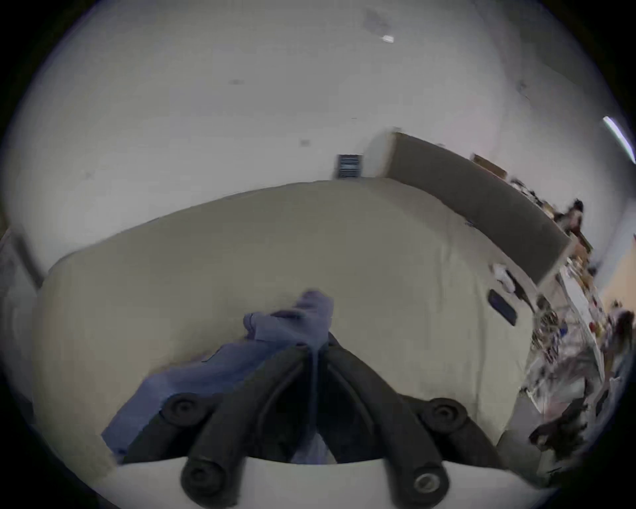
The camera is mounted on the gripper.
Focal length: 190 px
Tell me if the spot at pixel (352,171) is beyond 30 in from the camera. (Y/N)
Y
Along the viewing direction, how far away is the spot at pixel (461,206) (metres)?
Around 0.726 m
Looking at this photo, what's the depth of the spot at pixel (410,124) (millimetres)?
Around 1025 mm
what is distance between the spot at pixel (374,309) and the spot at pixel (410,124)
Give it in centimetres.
Around 135.0 cm
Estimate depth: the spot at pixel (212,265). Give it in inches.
Around 16.1 in
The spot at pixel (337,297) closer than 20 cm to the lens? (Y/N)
N
